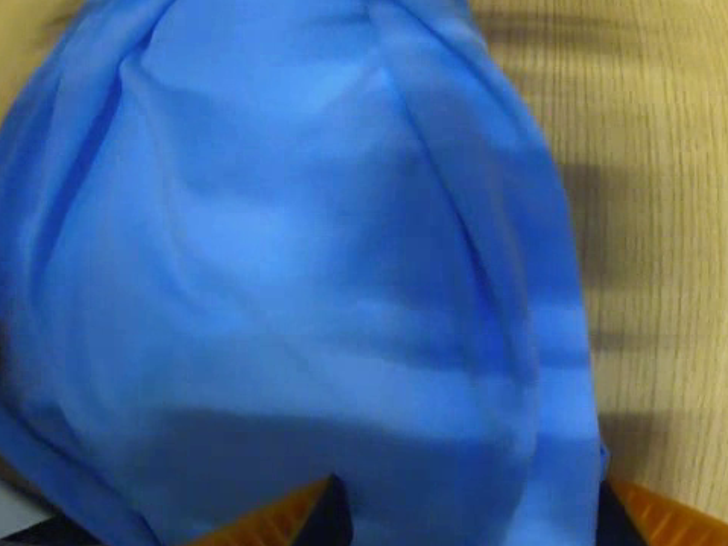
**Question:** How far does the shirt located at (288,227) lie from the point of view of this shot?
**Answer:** approx. 5.6 in

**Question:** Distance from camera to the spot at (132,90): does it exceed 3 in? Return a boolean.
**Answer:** true

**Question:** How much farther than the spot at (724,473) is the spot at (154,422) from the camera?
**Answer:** approx. 1.5 in

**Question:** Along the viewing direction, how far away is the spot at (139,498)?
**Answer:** approx. 5.7 in

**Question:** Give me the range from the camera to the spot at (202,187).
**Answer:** approx. 6.0 in

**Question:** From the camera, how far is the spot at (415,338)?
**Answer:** approx. 5.1 in

